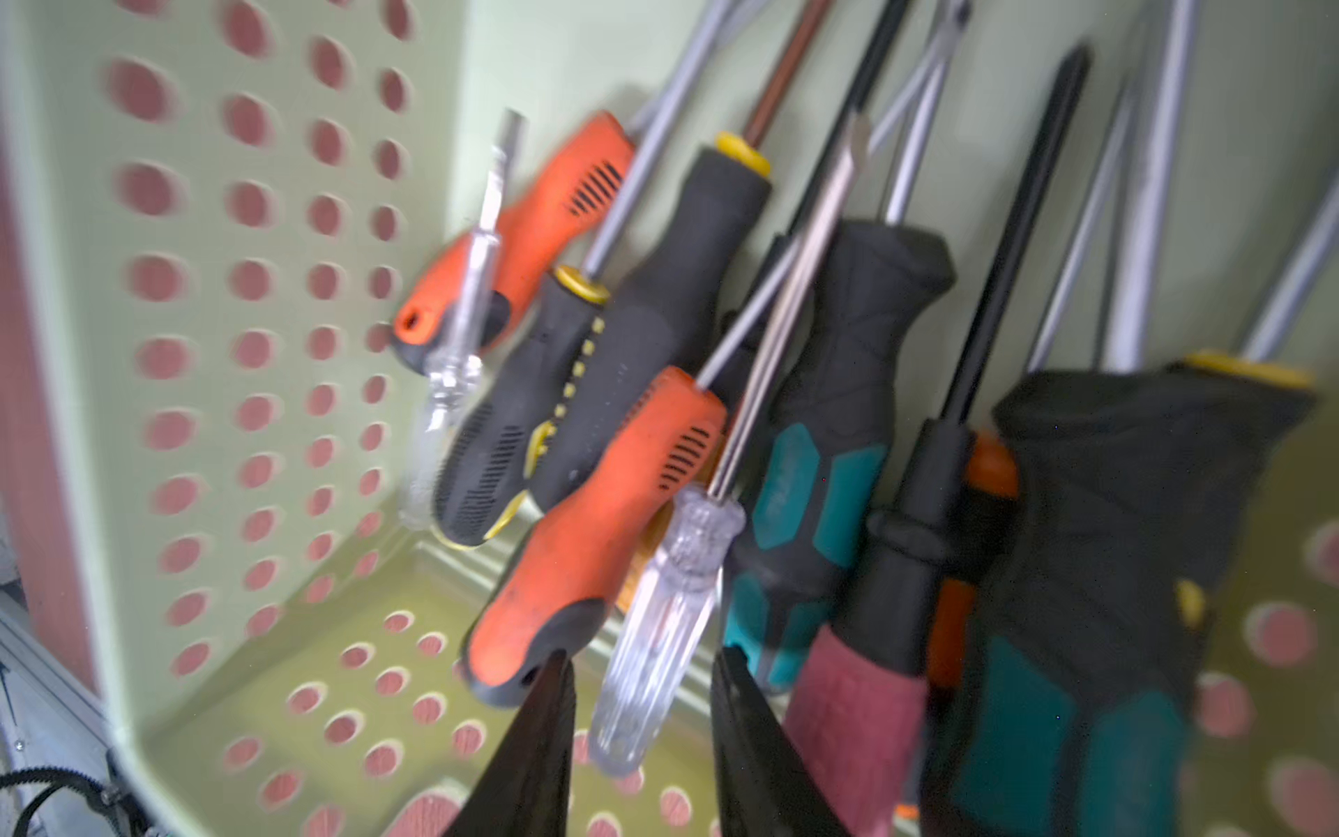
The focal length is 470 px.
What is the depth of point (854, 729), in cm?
8.7
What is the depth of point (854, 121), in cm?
9.3
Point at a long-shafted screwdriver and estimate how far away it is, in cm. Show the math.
Position in the image: (490, 463)
Opposite edges: (436, 494), (752, 171)
Span in the image = √((752 − 436)² + (494 − 171)²) = 452 px
Physical span ≈ 11.1 cm
Depth = focal length × physical span ÷ span in the image = 470 × 11.1 ÷ 452 = 11.5 cm
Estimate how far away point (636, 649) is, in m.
0.10
